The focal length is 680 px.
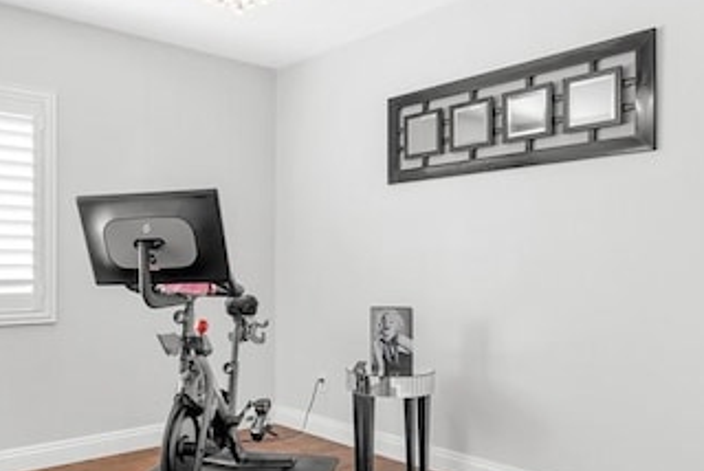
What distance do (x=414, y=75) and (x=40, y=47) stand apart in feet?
7.06

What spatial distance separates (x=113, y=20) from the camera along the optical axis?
12.6 ft

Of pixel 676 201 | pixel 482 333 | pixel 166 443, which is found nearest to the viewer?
pixel 166 443

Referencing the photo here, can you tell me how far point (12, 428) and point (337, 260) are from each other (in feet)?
7.29

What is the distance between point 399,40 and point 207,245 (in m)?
2.19

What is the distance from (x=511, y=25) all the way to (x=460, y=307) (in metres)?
1.47

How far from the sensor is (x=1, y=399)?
11.1 feet

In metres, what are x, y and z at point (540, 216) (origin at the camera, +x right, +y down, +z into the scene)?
(0.89, -0.08, 3.52)

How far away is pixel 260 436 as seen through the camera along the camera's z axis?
396cm

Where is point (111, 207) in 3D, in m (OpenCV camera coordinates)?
(-0.94, -0.11, 2.53)

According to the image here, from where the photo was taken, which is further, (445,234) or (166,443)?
(445,234)

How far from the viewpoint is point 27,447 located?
3.46m

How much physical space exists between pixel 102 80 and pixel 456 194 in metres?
2.18

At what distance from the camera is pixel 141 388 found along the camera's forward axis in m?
4.03

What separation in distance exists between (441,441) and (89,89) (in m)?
2.87

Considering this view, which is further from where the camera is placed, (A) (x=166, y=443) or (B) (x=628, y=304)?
(B) (x=628, y=304)

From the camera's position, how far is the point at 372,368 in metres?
3.52

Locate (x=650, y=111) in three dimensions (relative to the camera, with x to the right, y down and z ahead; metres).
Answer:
(1.24, -0.52, 3.16)

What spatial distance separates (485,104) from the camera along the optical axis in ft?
12.2

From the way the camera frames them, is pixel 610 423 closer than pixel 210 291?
No

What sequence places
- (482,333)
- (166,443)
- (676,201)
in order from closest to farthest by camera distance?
(166,443)
(676,201)
(482,333)

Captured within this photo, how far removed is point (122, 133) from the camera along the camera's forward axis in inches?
158

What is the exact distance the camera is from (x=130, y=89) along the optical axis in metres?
4.08
